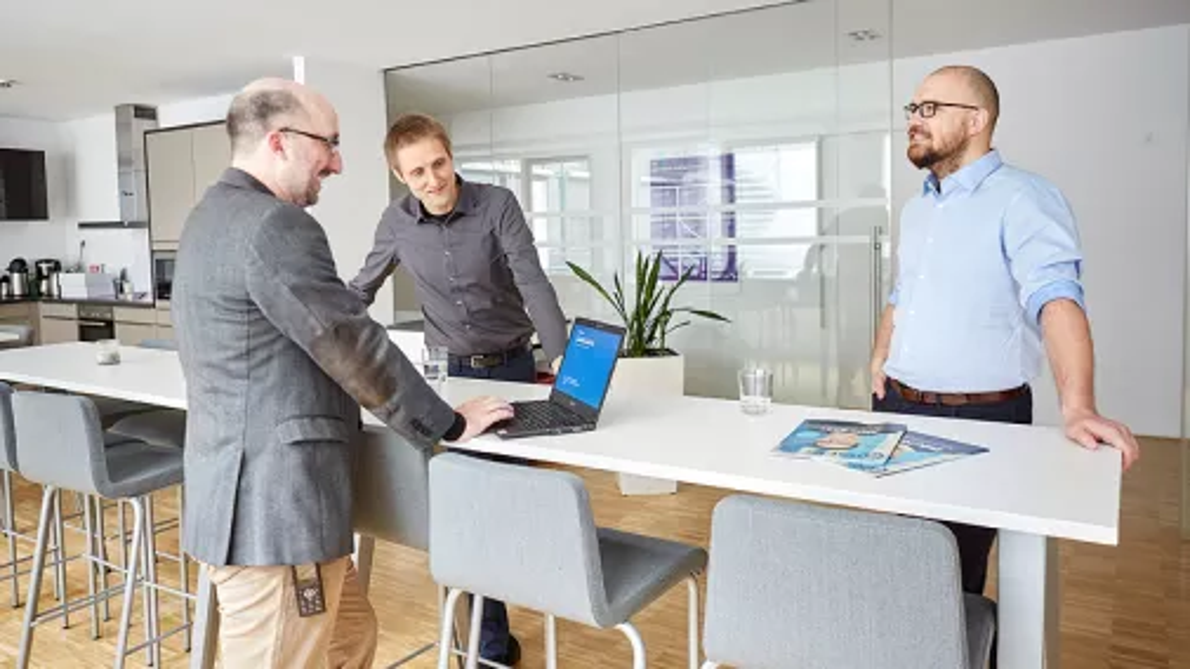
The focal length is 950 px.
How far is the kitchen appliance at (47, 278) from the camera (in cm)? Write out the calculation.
Opposite edges: (47, 258), (47, 298)
Physical size ~ 36.0 cm
Size in the image = 298 - 258 = 40 px
Distance = focal length * physical size / size in the image = 950 * 36.0 / 40 = 855.0 cm
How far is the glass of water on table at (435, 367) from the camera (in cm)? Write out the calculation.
Opposite edges: (439, 346), (439, 392)
Physical size ~ 11.5 cm
Size in the image = 392 - 346 = 46 px
Distance = focal length * physical size / size in the image = 950 * 11.5 / 46 = 237.5 cm
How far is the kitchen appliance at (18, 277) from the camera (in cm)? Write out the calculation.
Opposite edges: (16, 257), (20, 297)
Physical size ~ 36.0 cm
Size in the image = sqrt((20 - 16)**2 + (297 - 257)**2) = 40 px
Distance = focal length * physical size / size in the image = 950 * 36.0 / 40 = 855.0 cm
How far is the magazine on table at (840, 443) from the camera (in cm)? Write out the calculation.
Opposite edges: (782, 438), (897, 447)
Physical size ~ 21.6 cm
Size in the image = sqrt((897 - 782)**2 + (447 - 438)**2) = 115 px
Distance = focal length * physical size / size in the image = 950 * 21.6 / 115 = 178.4 cm
